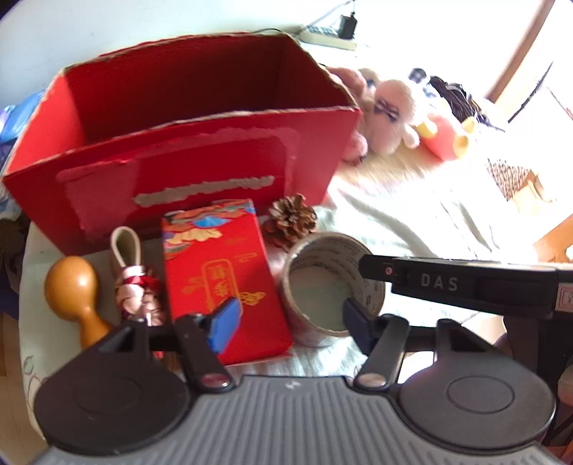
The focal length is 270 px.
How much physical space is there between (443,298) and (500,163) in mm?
1002

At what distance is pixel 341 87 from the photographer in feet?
0.661

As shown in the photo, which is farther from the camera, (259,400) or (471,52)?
(471,52)

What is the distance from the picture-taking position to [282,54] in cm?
28.3

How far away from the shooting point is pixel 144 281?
0.171 metres

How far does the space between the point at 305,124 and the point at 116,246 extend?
6.89 inches

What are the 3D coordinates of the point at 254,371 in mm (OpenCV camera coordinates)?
(-32, 108, 194)

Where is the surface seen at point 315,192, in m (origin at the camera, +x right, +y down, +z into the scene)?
(0.022, -0.044, 0.264)

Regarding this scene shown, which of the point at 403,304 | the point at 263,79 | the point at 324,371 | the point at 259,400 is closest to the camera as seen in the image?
the point at 259,400

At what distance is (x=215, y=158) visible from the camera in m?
0.174

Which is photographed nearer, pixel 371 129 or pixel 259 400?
pixel 259 400

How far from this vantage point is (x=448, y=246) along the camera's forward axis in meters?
0.299

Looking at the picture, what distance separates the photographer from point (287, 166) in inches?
8.38

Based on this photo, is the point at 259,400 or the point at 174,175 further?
the point at 174,175

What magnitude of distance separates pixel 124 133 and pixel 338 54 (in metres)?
0.557

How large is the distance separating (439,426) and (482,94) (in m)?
1.591

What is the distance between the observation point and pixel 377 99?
1.075 ft

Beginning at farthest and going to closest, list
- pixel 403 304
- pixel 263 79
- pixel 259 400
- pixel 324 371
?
pixel 263 79
pixel 403 304
pixel 324 371
pixel 259 400

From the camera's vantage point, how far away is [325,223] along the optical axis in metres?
0.282

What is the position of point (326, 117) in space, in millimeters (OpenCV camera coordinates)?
(24, -88, 181)

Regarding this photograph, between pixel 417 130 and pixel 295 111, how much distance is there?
280 millimetres

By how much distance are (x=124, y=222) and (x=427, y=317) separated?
0.979ft

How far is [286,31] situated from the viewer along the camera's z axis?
589 mm
